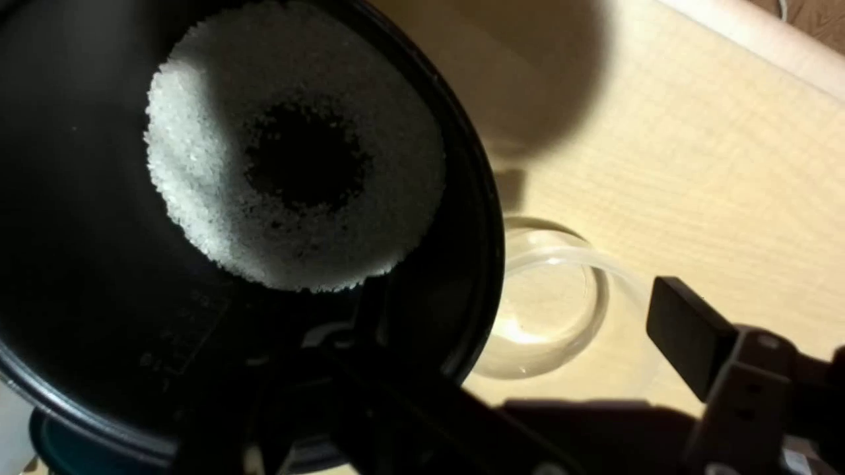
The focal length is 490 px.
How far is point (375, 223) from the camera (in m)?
0.343
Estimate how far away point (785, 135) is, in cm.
32.5
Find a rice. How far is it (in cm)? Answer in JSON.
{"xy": [298, 163], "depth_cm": 32.5}
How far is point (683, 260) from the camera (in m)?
0.365
